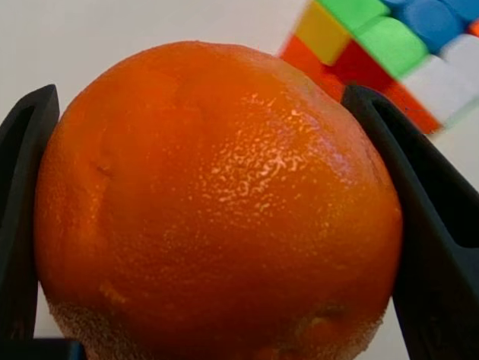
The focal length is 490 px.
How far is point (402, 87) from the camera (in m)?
0.146
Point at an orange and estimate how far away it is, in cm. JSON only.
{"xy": [217, 219], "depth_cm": 6.8}
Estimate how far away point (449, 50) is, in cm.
15.3
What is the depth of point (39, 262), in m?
0.085
